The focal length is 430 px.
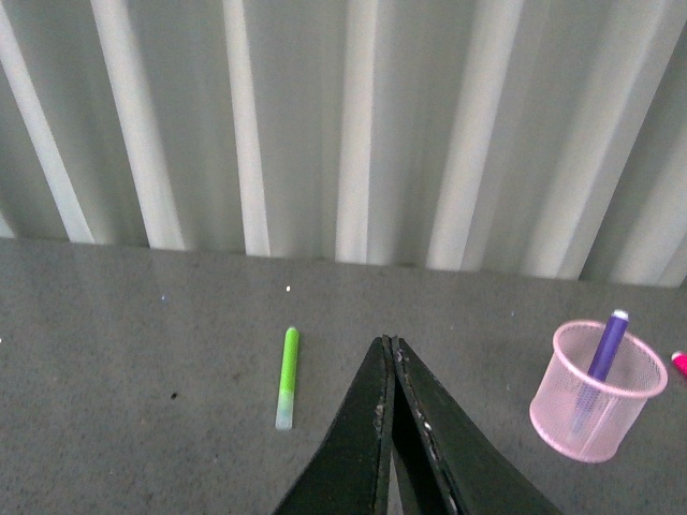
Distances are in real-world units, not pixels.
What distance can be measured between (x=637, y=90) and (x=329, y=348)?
0.48 m

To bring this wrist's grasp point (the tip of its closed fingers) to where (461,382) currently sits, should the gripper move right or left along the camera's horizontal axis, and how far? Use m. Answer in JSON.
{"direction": "right", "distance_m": 0.121}

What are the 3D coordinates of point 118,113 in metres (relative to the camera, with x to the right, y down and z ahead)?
(-0.301, -0.202, 0.570)

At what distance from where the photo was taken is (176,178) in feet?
2.04

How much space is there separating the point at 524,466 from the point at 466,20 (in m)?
0.48

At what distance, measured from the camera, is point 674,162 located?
0.58 metres

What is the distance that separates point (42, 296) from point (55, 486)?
308 millimetres

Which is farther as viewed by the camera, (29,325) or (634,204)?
(634,204)

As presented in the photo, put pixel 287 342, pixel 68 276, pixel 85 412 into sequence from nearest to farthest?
pixel 85 412
pixel 287 342
pixel 68 276

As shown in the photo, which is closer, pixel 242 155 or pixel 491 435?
pixel 491 435

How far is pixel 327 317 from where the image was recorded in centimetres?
55.8

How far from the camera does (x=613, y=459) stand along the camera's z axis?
399mm

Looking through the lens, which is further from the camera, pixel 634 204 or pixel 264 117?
pixel 634 204

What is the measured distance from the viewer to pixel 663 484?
1.250ft

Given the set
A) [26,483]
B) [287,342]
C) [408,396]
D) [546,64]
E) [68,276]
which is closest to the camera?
[408,396]

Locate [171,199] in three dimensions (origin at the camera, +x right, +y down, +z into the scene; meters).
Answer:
(-0.254, -0.096, 0.631)

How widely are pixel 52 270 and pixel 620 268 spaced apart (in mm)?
871

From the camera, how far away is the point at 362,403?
74 mm

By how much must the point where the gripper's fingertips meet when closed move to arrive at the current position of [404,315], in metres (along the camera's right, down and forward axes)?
(0.072, 0.048, 0.465)

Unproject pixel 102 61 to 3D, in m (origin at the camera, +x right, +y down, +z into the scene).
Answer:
(-0.319, -0.269, 0.564)

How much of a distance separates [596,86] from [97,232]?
745 mm

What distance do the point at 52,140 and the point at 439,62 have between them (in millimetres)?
524

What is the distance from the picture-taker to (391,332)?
53.7 centimetres

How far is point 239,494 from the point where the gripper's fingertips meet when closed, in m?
0.31

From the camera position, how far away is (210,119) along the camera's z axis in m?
0.61

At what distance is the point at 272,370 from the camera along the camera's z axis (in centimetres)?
47.0

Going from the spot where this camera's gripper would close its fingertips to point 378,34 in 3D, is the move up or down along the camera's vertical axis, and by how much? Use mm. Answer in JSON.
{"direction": "up", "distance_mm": 281}
